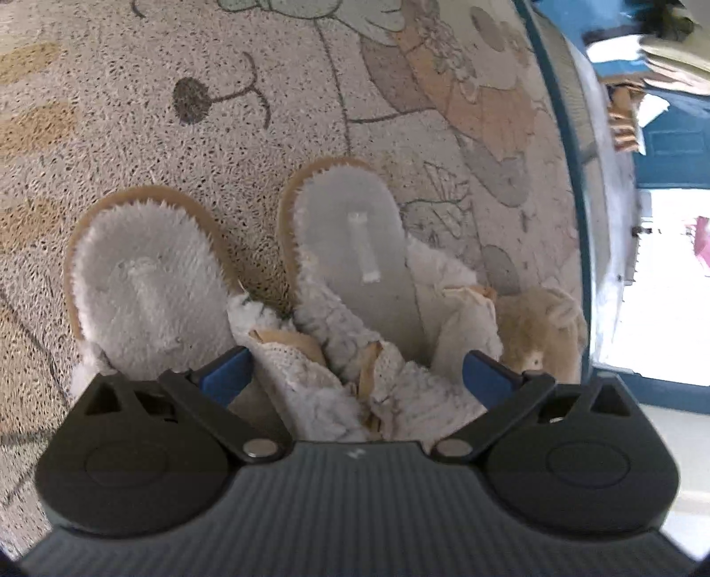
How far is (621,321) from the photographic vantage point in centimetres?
135.1

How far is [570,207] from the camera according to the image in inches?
18.92

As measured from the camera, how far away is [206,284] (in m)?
0.137

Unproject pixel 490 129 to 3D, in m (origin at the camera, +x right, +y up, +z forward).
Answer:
(0.142, 0.155, 0.309)

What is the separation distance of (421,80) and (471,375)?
0.789 feet

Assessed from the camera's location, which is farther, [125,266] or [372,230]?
[372,230]

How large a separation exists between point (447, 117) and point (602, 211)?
94.1 centimetres

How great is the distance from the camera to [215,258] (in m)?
0.141

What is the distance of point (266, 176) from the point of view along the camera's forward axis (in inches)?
6.82

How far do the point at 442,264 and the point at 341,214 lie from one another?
0.064m

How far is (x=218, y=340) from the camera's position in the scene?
0.449 ft

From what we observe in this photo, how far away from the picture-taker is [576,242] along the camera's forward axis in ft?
1.654

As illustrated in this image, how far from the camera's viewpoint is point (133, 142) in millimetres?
127

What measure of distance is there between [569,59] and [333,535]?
47.07 inches

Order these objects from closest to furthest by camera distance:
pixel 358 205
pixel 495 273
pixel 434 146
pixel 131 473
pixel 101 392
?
pixel 131 473, pixel 101 392, pixel 358 205, pixel 434 146, pixel 495 273

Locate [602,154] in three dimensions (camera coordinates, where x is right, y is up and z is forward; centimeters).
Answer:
(91.8, 45.2, 92.2)

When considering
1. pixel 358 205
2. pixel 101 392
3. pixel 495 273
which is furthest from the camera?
pixel 495 273

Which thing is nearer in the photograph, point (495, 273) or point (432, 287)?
point (432, 287)

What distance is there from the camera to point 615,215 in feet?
3.533

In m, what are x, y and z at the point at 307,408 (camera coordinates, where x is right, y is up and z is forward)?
(-0.017, -0.045, 0.106)

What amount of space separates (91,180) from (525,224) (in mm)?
412

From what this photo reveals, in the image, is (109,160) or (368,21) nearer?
(109,160)

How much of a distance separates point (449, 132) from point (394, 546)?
29.4 centimetres
